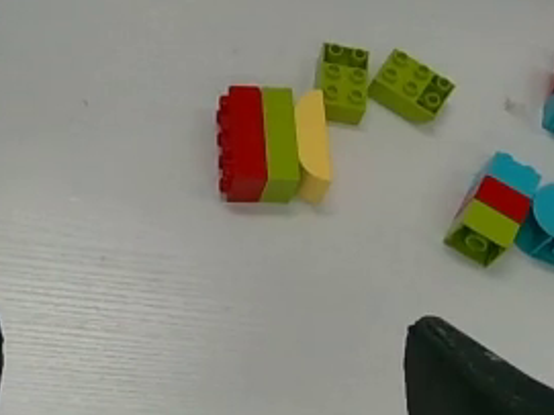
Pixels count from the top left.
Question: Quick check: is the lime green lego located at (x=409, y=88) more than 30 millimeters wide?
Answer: yes

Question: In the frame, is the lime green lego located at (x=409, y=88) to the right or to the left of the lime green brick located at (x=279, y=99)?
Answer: right

